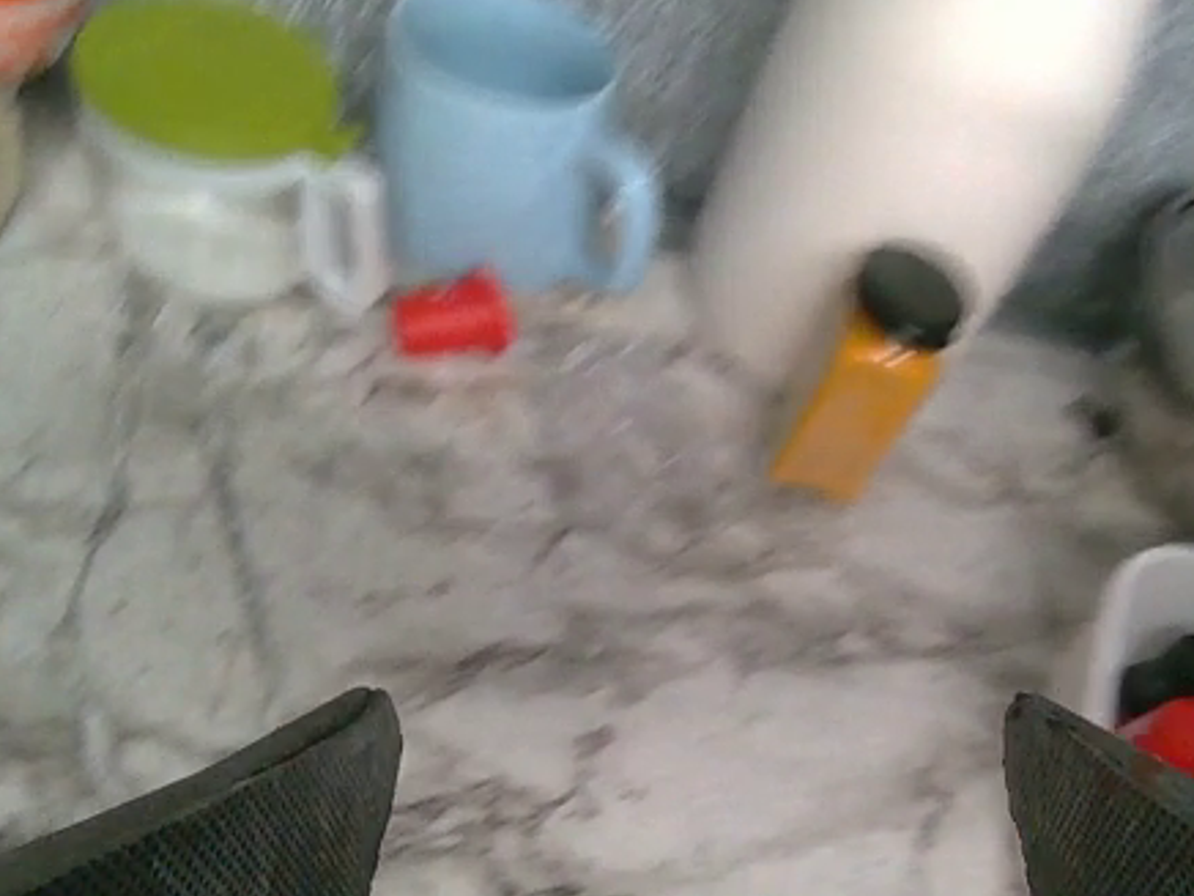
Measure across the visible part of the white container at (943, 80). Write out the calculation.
Real size ≈ 12.6 cm
Edges: (771, 58), (1071, 191)
Size in the image = √((1071 − 771)² + (191 − 58)²) = 328 px
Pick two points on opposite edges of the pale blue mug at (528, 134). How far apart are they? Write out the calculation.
Real size ≈ 9.2 cm
Edges: (379, 134), (620, 134)
Size in the image = 620 − 379 = 241 px
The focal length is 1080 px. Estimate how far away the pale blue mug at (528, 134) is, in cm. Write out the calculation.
Distance = focal length × real size / size in the image = 1080 × 9.2 / 241 = 41.2 cm
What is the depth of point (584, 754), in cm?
36.4
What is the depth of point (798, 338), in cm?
44.5
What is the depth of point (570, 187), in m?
0.42
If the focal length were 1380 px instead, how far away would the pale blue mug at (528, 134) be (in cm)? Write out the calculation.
Distance = focal length × real size / size in the image = 1380 × 9.2 / 241 = 52.7 cm
